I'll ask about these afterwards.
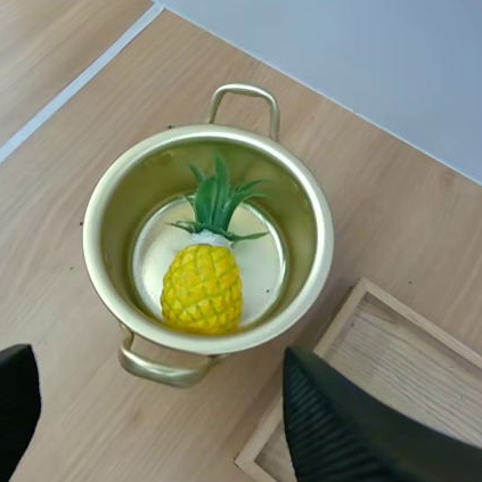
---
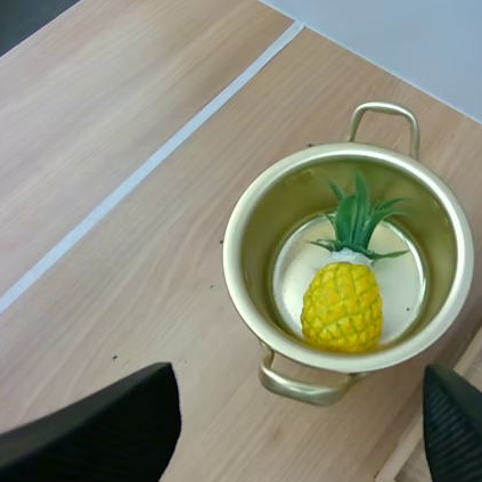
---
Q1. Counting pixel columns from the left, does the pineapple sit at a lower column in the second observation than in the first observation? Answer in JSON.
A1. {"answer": "no"}

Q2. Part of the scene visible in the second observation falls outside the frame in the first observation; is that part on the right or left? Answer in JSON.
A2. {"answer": "left"}

